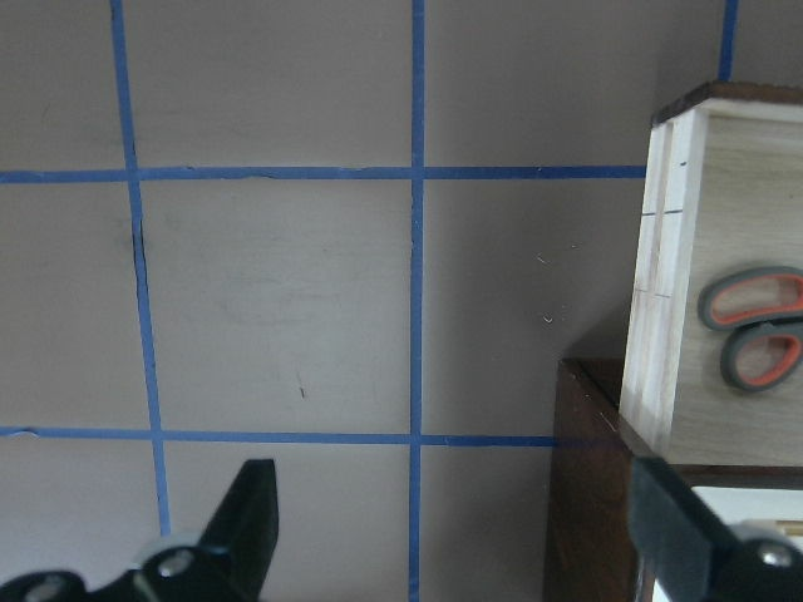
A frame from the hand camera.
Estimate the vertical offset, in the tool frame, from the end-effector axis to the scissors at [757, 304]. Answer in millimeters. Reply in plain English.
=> For the arm to point straight at the scissors at [757, 304], its up/down shift in the gripper's frame is 35 millimeters up.
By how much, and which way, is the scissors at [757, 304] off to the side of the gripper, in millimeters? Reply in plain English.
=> The lateral shift required before the jaws line up with the scissors at [757, 304] is 208 millimeters to the right.
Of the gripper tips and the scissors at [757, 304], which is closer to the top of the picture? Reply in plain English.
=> The scissors at [757, 304] is closer to the top edge than the gripper tips.
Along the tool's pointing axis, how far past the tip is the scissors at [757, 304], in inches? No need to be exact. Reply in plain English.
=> Measured along the approach axis, the fingertips are short of the scissors at [757, 304] by 8 inches.
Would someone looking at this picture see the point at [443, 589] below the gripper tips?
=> Yes.
